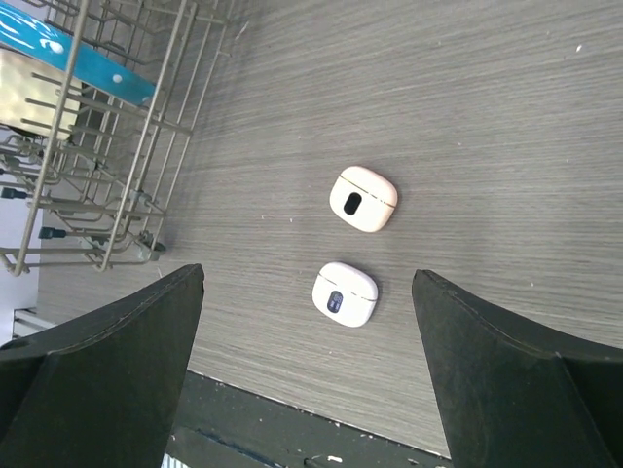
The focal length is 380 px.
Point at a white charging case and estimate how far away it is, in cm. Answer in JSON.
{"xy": [345, 294], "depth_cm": 29.9}
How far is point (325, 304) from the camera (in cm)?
30.8
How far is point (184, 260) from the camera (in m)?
0.434
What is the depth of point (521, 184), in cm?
25.9
